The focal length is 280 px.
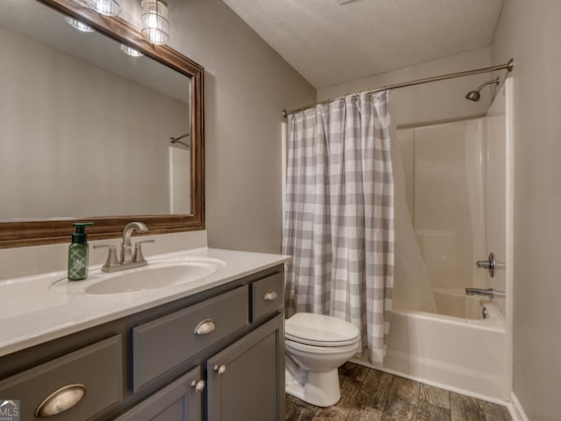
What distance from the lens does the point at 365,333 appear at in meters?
1.89

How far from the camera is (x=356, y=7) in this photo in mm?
1742

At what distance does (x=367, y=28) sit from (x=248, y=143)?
1136 mm

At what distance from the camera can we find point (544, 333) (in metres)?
1.17

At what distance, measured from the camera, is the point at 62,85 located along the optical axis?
0.99 metres

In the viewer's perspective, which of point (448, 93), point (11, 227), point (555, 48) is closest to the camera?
point (11, 227)

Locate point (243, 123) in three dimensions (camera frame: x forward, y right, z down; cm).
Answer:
(185, -25, -57)

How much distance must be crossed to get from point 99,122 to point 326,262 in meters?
1.58

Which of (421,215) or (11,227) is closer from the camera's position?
(11,227)

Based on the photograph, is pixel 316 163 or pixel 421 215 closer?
pixel 316 163

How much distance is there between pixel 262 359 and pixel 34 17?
1.46m

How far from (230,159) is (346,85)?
64.8 inches

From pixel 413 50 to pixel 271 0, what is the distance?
122 cm

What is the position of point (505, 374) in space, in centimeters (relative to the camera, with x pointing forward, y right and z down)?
(162, 126, 92)

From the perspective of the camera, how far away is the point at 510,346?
162cm

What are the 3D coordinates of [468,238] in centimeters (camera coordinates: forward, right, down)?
(243, 159, 23)

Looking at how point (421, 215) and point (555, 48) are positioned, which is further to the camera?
point (421, 215)

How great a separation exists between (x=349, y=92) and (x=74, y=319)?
2787 millimetres

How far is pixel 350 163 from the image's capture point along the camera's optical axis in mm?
1871

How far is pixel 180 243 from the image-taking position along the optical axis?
140 cm

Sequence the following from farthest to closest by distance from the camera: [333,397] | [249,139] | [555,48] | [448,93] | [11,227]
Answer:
[448,93], [249,139], [333,397], [555,48], [11,227]

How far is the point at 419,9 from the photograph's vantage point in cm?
177

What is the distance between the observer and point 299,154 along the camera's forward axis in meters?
2.14
